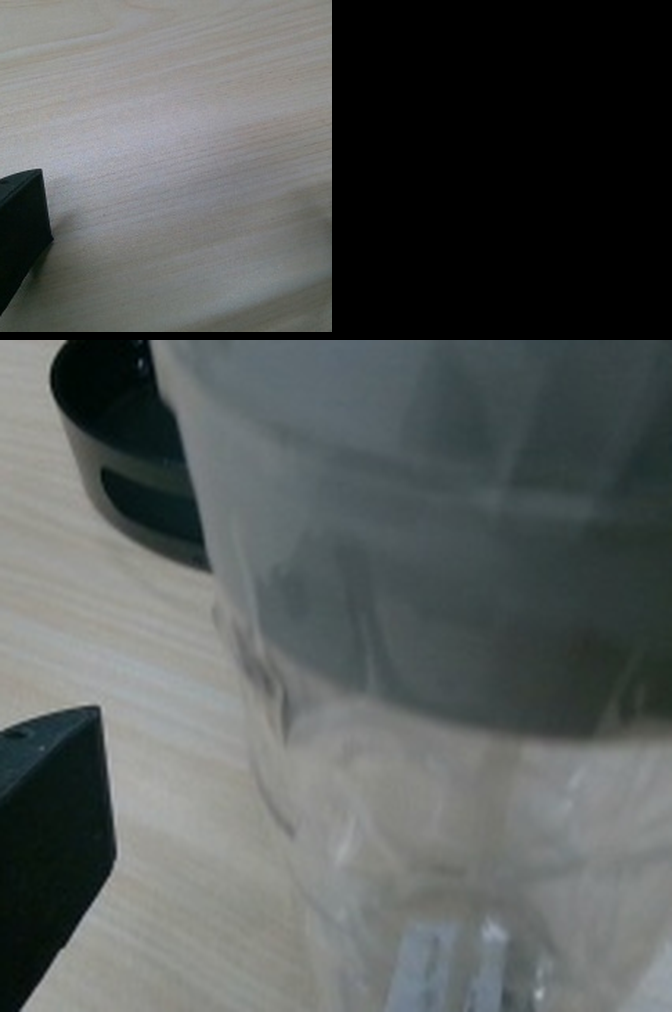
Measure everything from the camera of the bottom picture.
Along the camera's viewing axis, the spot at pixel 275,1010 is 142 millimeters out.
The picture puts the spot at pixel 178,685 at a depth of 211 millimeters.
Of the spot at pixel 174,842 and the spot at pixel 178,600, the camera is farther from the spot at pixel 178,600.
Of the two, the spot at pixel 134,987 and the spot at pixel 1,846, the one nearest the camera is the spot at pixel 1,846.
From the spot at pixel 174,842 to the spot at pixel 184,495 it is 119 millimeters.
